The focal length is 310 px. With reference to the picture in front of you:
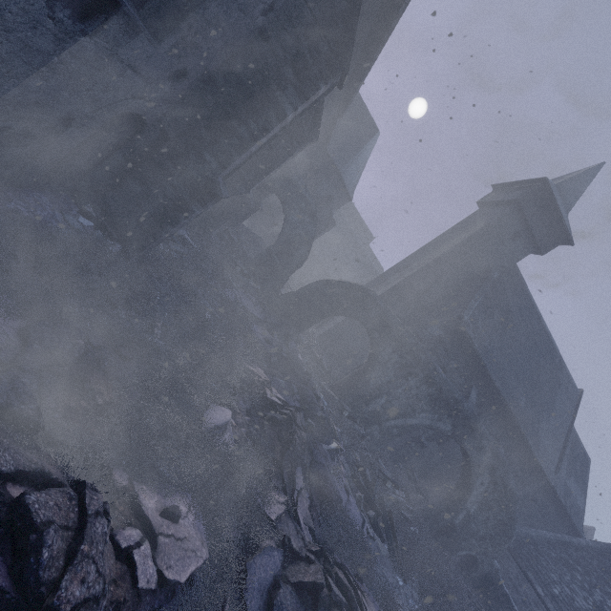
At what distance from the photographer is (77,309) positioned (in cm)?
362

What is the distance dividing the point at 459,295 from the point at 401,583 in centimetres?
1393

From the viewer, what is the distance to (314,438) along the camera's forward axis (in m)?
7.68

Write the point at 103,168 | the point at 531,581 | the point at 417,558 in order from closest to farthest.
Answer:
the point at 103,168
the point at 417,558
the point at 531,581

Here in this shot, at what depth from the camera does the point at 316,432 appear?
7.93 metres

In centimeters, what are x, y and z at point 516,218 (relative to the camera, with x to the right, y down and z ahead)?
(1195, -496, 1734)

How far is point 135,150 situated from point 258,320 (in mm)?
5809

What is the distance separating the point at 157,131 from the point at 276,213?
17056 millimetres

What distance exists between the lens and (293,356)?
9.43 metres

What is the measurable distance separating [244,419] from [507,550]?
20.7m

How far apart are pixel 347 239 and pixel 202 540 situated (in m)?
41.1

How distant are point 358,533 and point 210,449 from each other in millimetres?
4495

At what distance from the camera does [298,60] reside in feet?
16.1

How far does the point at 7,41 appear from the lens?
262 centimetres

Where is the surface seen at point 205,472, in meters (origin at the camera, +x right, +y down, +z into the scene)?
(-1.24, 2.07, 3.79)

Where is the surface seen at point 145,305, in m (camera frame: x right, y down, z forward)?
(-2.47, 0.01, 4.73)

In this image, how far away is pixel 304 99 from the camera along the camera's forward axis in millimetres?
5051

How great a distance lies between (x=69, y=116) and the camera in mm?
3814

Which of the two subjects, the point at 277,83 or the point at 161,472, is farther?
the point at 277,83

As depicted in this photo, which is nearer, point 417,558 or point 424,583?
point 424,583

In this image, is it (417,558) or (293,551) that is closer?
(293,551)

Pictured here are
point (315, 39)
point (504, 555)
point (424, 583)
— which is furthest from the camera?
point (504, 555)

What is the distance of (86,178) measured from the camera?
5273mm
